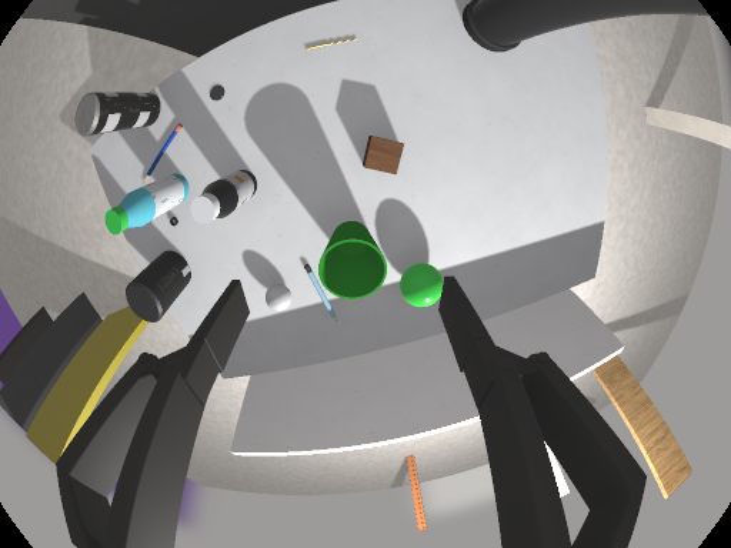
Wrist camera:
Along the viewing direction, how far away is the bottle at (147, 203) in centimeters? 23.6 centimetres
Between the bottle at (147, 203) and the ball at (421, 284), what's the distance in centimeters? 37.3 centimetres
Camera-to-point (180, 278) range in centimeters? 36.0 centimetres
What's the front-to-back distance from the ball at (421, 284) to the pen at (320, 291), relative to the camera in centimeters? 5.7 centimetres
